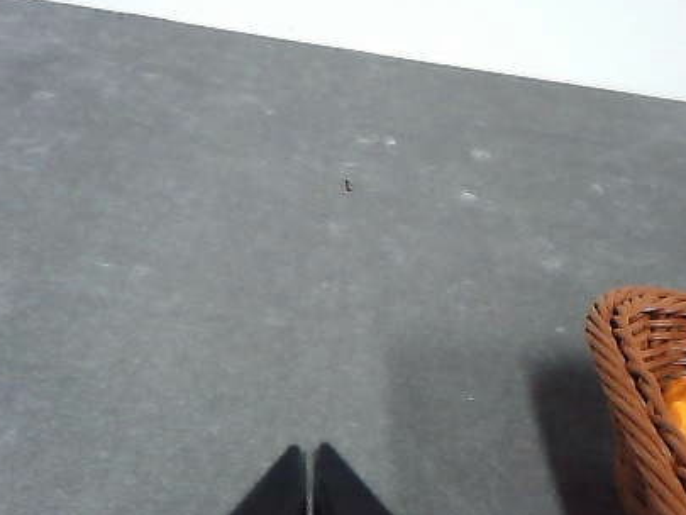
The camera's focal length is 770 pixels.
Check if point (192, 429) is closer to camera than point (68, 166).
A. No
B. Yes
B. Yes
Taking depth into account, what's the distance between point (392, 353) and point (110, 475)?
A. 3.8 inches
B. 5.4 inches
B. 5.4 inches
Checking: how far is point (285, 229) from my camera right now?
A. 16.8 inches
B. 10.1 inches
C. 6.1 inches
D. 28.0 inches
A. 16.8 inches
how far away is point (110, 475) from the camera in this shot
A. 18.2 inches
B. 31.9 inches
C. 10.4 inches
C. 10.4 inches
Point (192, 429) from point (358, 327), distance?
A. 7.4 inches
B. 2.2 inches
C. 4.0 inches
C. 4.0 inches
Estimate the camera's range to point (358, 327).
A. 4.8 inches
B. 14.2 inches
C. 24.4 inches
D. 8.3 inches
B. 14.2 inches
Please tell me the depth of point (146, 193) as seen from the camera.
A. 31.0 inches
B. 55.9 inches
C. 17.1 inches
D. 101.1 inches
C. 17.1 inches
